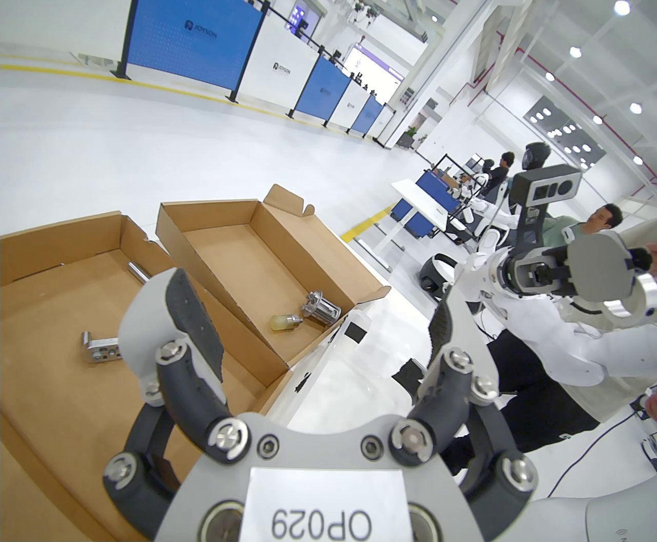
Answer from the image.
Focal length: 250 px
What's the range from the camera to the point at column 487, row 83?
About 580.6 centimeters from the camera.
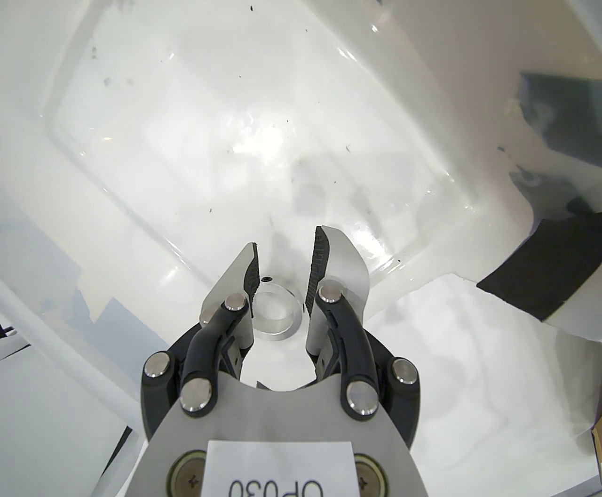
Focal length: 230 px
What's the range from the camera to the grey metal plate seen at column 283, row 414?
About 5.6 centimeters from the camera.
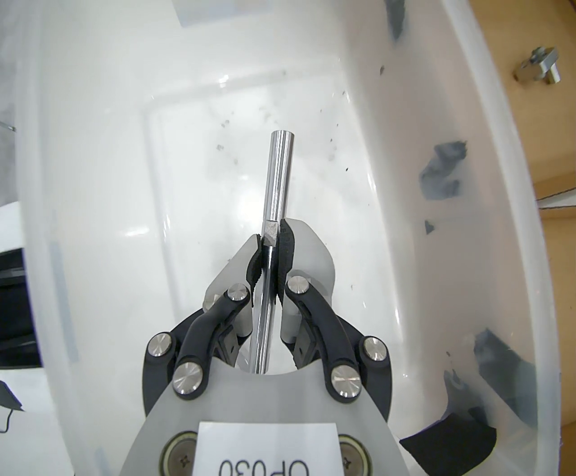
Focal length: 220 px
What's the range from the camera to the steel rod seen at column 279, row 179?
About 12.2 centimeters from the camera.
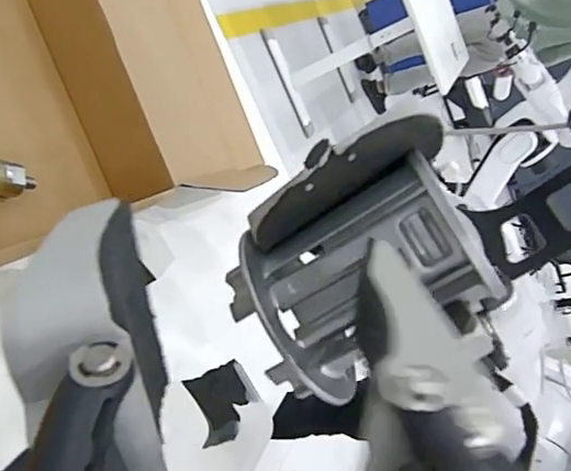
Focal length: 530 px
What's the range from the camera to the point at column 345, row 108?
About 285.0 centimeters from the camera.
